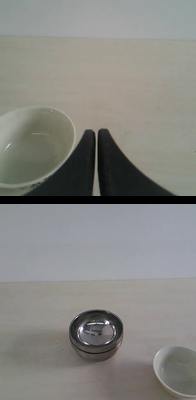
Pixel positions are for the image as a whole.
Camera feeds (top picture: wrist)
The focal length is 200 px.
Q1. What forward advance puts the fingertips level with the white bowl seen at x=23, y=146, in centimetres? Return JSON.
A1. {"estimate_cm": 16}

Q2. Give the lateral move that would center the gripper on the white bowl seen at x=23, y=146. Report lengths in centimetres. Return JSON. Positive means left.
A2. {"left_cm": 11}

